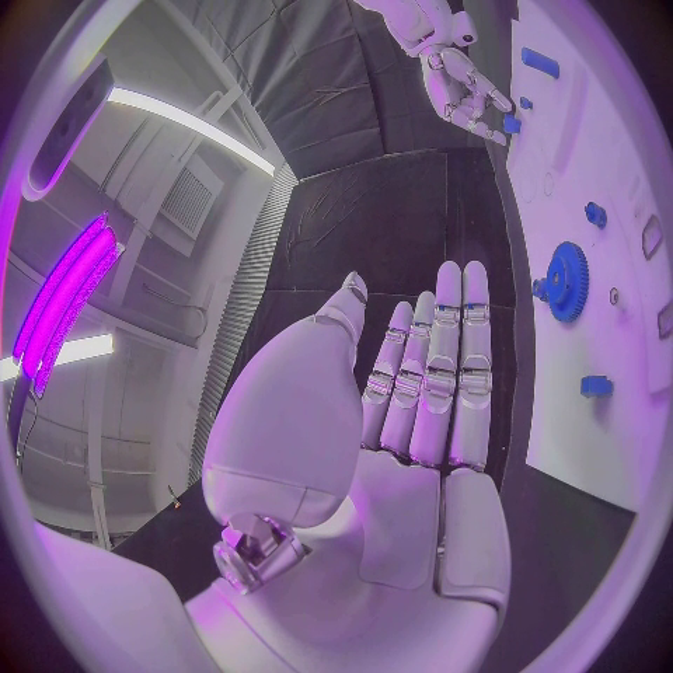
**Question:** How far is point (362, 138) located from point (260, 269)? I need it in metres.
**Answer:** 1.02

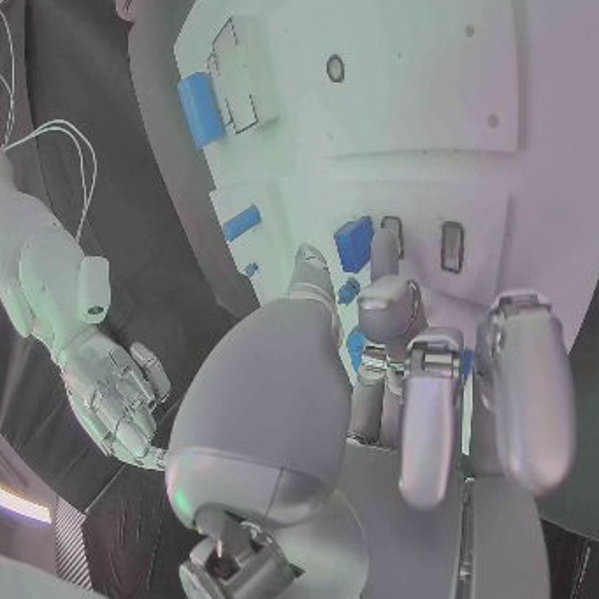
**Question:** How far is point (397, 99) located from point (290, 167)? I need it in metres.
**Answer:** 0.11

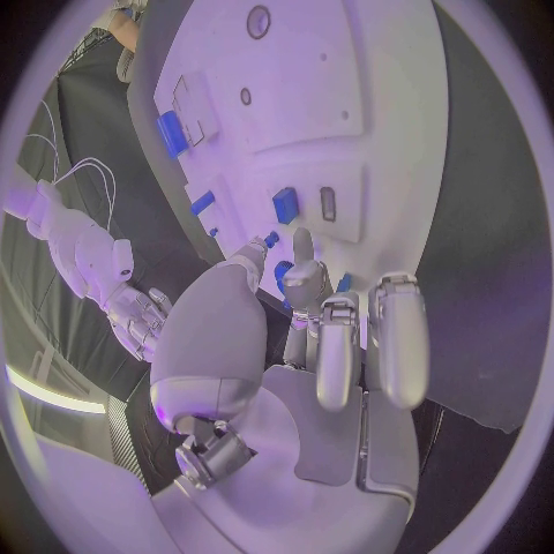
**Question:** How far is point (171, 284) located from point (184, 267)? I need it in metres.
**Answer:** 0.16

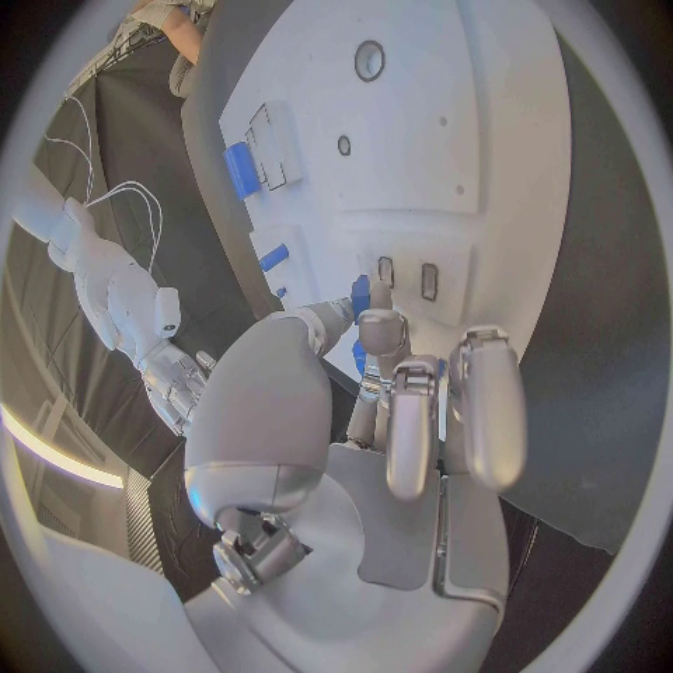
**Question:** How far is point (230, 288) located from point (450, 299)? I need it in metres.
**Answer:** 1.23

